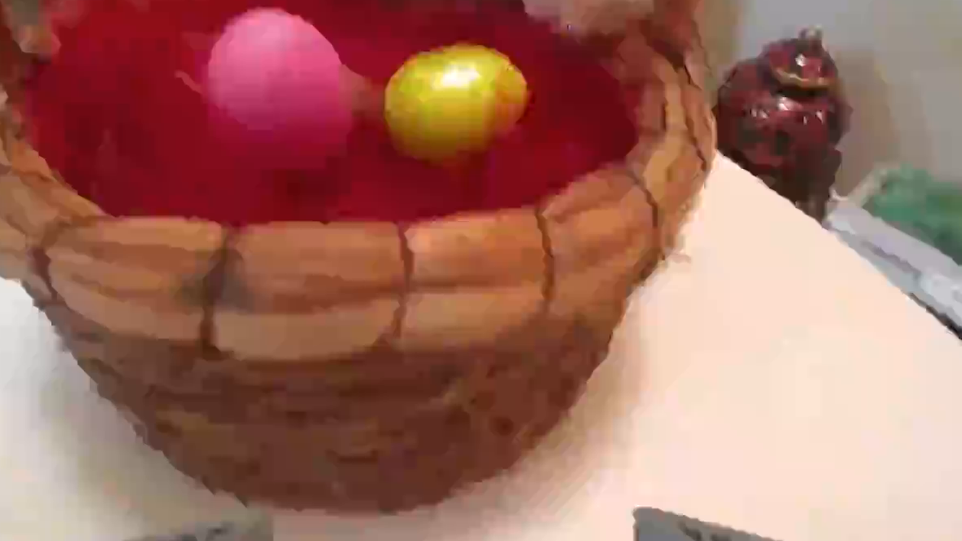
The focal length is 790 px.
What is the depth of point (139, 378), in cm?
21.5
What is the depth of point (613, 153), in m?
0.261
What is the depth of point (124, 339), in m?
0.193
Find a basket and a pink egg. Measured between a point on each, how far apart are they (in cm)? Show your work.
Basket: at (312, 365), depth: about 18.9 cm
Pink egg: at (277, 85), depth: about 20.9 cm
Gap in the image plane: about 7.4 cm
Depth gap = 20.9 - 18.9 = 2.0 cm
Straight-line distance = sqrt(gap in the image plane^2 + depth gap^2) = sqrt(7.4^2 + 2.0^2) = 7.7 cm
